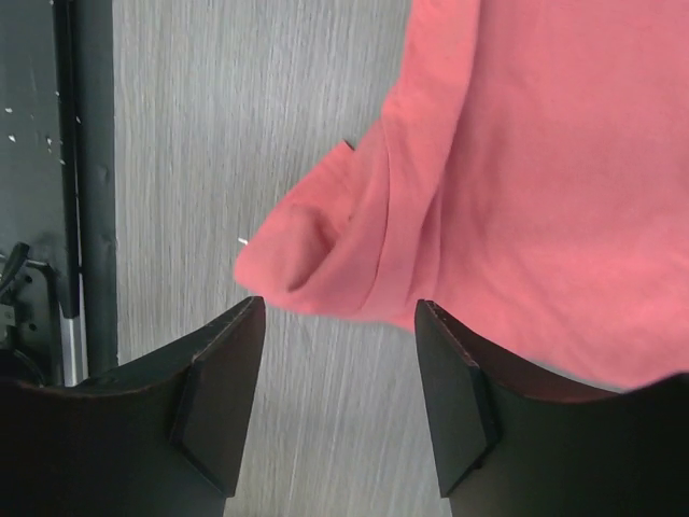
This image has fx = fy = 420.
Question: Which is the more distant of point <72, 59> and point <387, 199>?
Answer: point <72, 59>

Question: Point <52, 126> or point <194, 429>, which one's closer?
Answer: point <194, 429>

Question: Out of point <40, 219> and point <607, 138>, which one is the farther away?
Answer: point <40, 219>

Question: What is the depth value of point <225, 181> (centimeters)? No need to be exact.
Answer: 28

